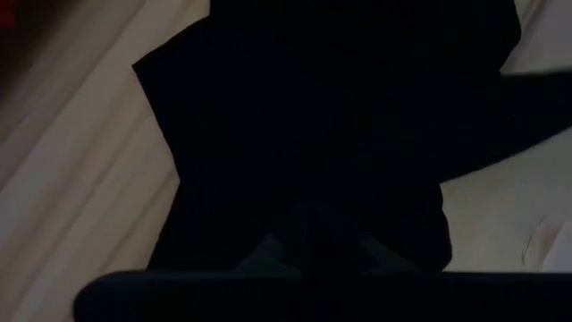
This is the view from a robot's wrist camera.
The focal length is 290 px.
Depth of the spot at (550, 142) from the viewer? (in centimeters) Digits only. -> 20.9
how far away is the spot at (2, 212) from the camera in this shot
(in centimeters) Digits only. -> 20.2
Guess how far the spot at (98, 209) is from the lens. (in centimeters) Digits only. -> 20.3
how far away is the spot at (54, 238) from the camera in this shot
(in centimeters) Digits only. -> 20.0
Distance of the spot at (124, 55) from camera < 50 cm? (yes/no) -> yes
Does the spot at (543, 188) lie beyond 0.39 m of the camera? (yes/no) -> no
